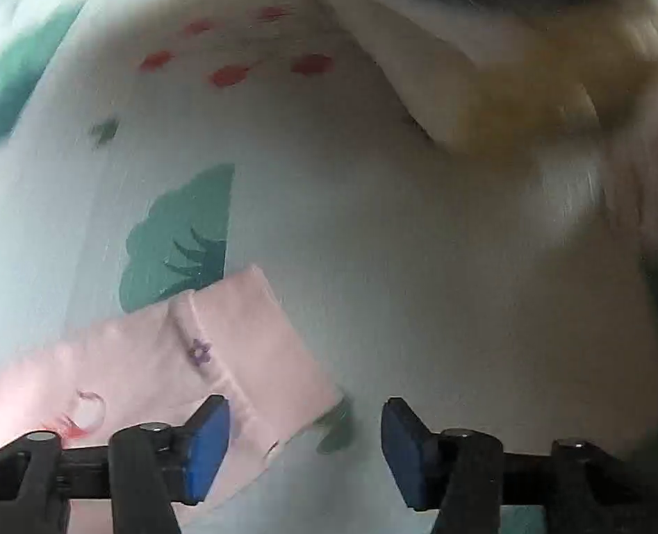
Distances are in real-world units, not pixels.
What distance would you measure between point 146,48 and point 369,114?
190 mm

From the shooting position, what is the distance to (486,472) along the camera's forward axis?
0.254 feet

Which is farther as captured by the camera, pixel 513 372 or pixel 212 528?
pixel 513 372

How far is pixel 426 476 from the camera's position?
0.09 metres

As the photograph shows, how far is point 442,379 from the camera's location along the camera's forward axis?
190 millimetres

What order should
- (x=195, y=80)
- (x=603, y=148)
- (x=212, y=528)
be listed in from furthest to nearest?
1. (x=195, y=80)
2. (x=603, y=148)
3. (x=212, y=528)

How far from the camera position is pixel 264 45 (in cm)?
32.6

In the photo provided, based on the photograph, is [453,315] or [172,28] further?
[172,28]

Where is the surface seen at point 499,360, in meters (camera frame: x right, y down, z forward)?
(0.067, 0.036, 0.191)

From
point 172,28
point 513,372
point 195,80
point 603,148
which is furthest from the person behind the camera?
point 172,28

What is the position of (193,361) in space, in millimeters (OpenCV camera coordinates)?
(-55, 38, 203)

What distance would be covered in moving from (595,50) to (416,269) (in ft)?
0.42

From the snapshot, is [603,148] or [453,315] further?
[603,148]

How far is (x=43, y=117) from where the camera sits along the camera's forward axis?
315 millimetres

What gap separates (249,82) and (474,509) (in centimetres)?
28.7

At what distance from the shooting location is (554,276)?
0.21 m

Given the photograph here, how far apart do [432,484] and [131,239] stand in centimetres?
19.9

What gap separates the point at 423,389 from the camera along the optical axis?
0.19 metres

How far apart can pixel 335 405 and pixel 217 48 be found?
260 mm

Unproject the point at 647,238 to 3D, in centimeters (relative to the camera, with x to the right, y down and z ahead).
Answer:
(15.0, -1.5, 21.0)

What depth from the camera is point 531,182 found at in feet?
0.78

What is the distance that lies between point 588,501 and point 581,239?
7.03 inches

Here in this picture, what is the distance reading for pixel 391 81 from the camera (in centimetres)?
28.6
